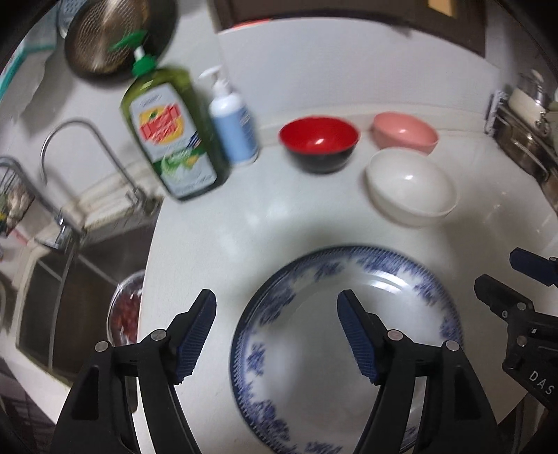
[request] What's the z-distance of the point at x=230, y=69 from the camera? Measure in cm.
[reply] roughly 27 centimetres
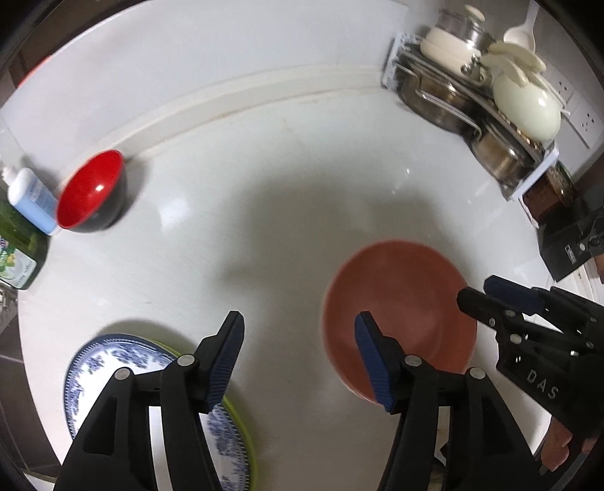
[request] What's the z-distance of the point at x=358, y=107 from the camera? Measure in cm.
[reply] roughly 36 centimetres
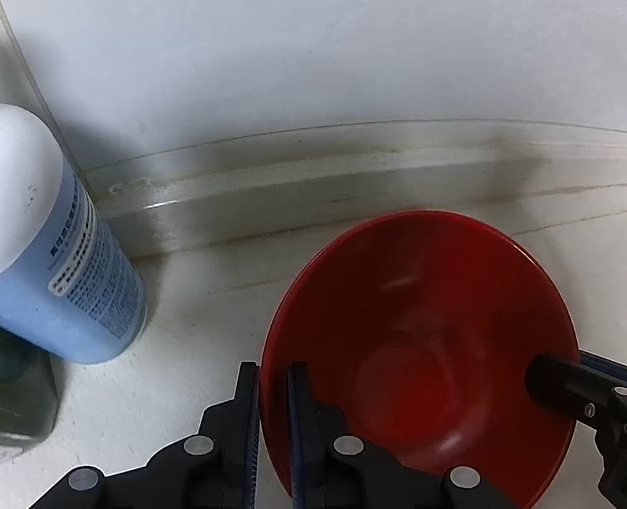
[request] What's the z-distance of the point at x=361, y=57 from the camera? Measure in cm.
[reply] roughly 13 centimetres
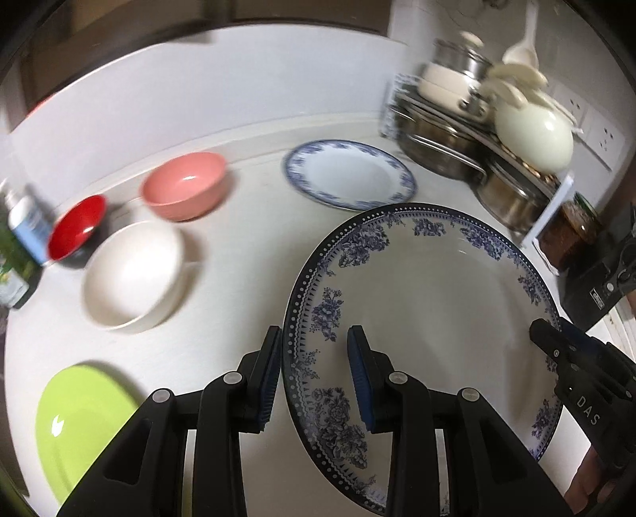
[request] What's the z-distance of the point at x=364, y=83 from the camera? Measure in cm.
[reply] roughly 37 centimetres
